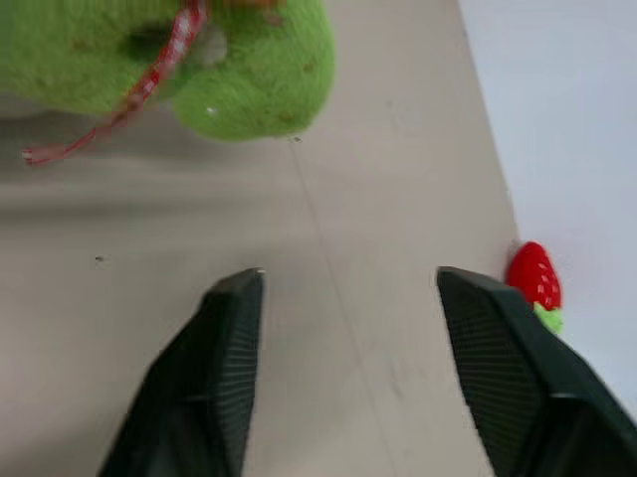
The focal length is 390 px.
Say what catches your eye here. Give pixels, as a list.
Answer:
- green plush keychain [220, 59]

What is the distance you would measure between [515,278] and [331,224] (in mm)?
313

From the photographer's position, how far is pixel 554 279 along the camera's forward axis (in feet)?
1.477

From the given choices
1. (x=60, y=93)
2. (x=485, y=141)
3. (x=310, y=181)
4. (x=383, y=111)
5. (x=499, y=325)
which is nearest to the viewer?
(x=499, y=325)

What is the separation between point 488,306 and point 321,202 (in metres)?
0.171

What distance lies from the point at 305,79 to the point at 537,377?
0.314ft

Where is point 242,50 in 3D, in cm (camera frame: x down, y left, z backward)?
(-5.0, 1.9, -10.4)

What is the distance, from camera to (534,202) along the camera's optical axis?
525 millimetres

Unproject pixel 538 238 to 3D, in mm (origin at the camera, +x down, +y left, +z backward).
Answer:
(0, -306, -533)

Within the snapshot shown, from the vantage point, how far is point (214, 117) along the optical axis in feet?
0.403

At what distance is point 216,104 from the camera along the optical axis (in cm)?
11.8

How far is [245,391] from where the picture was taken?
0.075 metres

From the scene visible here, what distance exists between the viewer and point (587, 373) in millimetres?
63

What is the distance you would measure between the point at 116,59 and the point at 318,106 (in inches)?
2.36

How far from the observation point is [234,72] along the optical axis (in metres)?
0.109

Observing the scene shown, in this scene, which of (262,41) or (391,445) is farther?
(391,445)

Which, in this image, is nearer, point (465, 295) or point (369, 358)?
point (465, 295)

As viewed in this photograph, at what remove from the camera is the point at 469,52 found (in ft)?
1.703
